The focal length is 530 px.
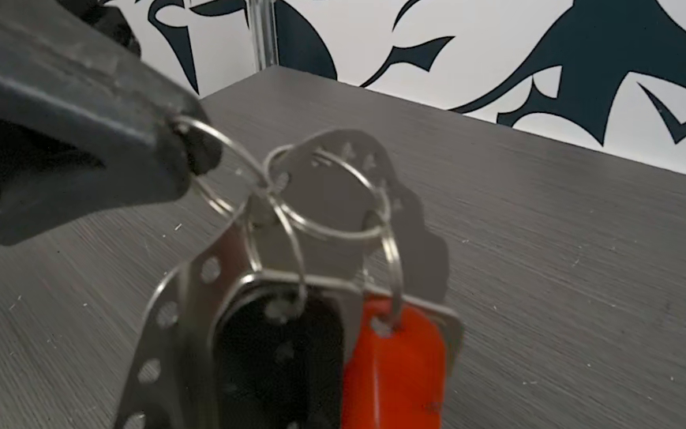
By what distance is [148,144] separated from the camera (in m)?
0.074

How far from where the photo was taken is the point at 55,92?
0.075m

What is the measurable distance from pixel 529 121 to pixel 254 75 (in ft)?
1.373

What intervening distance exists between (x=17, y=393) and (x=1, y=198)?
33.3 cm

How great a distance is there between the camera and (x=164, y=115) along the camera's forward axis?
0.251 ft

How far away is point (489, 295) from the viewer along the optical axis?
1.460 feet

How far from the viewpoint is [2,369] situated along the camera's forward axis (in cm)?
38.7

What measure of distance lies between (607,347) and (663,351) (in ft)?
0.106

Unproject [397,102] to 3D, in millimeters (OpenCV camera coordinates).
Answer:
(69, -147, 747)

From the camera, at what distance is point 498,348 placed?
1.320 ft

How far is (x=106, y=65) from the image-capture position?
0.257 ft

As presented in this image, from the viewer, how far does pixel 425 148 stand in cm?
64.5

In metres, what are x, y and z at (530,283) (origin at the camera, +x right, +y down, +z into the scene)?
(0.139, 0.047, 0.456)

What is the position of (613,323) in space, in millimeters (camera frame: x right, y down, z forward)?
(183, 67, 424)

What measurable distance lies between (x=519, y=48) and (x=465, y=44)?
0.214ft

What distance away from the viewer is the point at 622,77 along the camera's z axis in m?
0.582

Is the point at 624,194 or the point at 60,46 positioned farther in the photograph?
the point at 624,194

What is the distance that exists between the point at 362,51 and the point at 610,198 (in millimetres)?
371

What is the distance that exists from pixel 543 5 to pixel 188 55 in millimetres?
504
